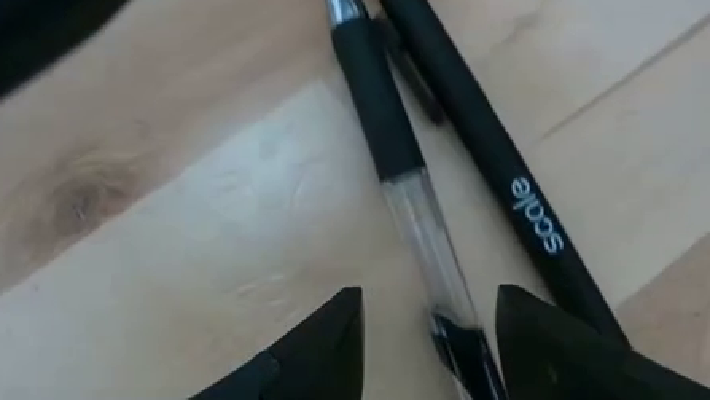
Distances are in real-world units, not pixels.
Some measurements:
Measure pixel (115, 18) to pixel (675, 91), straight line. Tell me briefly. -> The Euclidean distance from pixel (115, 18) to pixel (675, 91) measures 142 millimeters.
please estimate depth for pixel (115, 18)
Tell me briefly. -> The scene depth at pixel (115, 18) is 130 millimeters.
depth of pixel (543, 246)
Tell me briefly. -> The camera is separated from pixel (543, 246) by 115 millimeters.
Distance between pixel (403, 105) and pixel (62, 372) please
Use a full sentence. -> The vector from pixel (403, 105) to pixel (62, 372) has a length of 98 millimeters.
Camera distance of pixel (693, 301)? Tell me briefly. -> The camera sees pixel (693, 301) at a depth of 122 millimeters.
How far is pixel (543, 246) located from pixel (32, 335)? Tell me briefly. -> Straight-line distance, pixel (543, 246) to pixel (32, 335): 117 millimeters.
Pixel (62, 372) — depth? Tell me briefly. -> The camera is separated from pixel (62, 372) by 118 millimeters.
